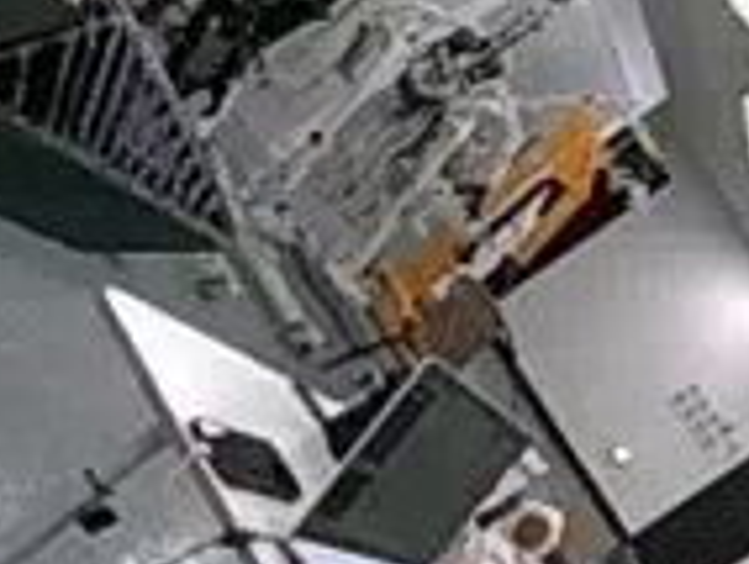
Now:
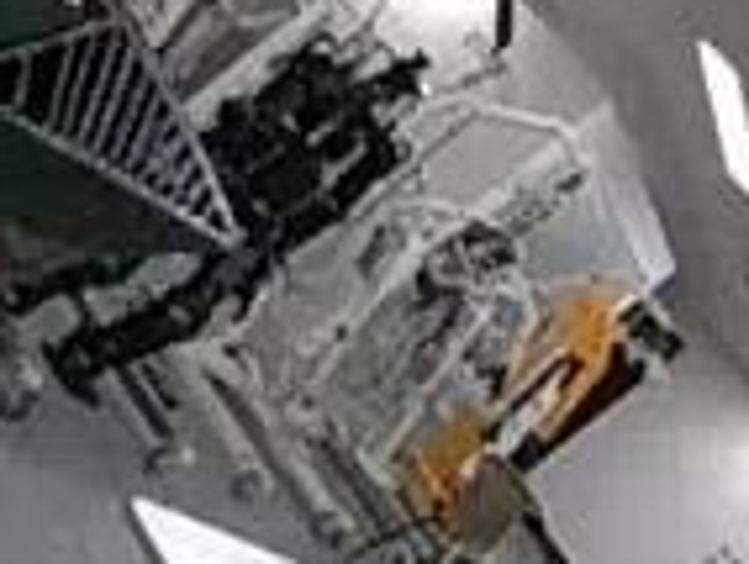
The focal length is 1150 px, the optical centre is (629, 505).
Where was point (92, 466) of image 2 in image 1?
[60, 257]
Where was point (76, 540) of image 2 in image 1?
[45, 328]
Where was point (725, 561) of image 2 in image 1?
[693, 400]
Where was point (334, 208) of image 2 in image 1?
[313, 2]
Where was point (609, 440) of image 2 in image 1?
[587, 270]
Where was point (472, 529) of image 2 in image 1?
[442, 348]
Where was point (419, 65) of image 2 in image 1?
out of view
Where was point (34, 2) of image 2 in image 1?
on the gripper
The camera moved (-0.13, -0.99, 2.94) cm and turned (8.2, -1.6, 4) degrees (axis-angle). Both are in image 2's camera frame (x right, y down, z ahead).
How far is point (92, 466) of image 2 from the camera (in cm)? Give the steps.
In image 1: (60, 257)
Lens distortion: small
Without the rotation = (60, 257) rotated by (-8.2, 1.6, -4) degrees = (99, 465)
Disparity in x = 99 - 92 = 7 px, too small to triangulate
Depth ~ 309.0 cm
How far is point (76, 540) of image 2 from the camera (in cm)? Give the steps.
In image 1: (45, 328)
Lens distortion: small
Without the rotation = (45, 328) rotated by (-8.2, 1.6, -4) degrees = (85, 534)
Disparity in x = 85 - 76 = 9 px, too small to triangulate
Depth ~ 272.1 cm
